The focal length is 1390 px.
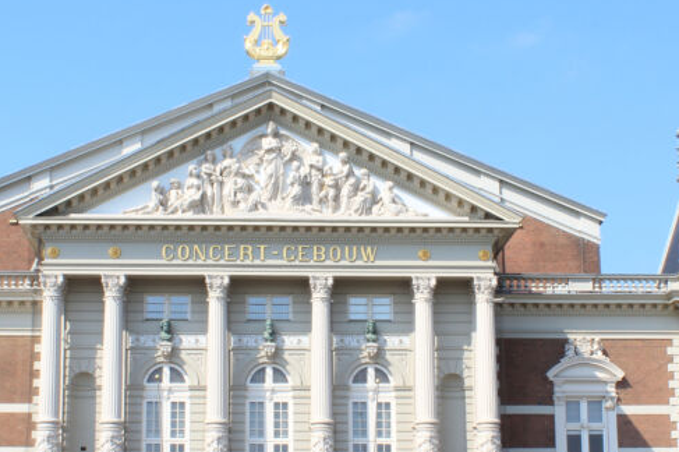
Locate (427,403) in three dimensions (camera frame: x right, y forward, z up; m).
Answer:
(2.92, 46.64, -5.93)

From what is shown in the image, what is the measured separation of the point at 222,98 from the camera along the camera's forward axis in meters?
54.7

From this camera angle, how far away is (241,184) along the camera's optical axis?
4777 cm

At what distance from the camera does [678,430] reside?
166 feet

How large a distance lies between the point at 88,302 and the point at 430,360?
11.9 meters

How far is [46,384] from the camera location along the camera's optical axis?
45.8 meters

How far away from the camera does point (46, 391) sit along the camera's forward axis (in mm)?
45779

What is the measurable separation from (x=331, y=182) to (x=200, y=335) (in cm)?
693

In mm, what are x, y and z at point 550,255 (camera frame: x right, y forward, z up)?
(8211, 55062, -1178)

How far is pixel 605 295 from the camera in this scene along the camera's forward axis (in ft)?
168

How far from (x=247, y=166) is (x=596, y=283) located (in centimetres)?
1375

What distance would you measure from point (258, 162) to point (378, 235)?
4868 millimetres

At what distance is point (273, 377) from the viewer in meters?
47.6

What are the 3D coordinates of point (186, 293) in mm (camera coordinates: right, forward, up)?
(-5303, 47983, -2338)

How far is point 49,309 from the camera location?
4640 cm

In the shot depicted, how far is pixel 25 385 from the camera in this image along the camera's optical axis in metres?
48.8

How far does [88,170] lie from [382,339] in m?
14.1

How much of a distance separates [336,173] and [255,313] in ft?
18.3
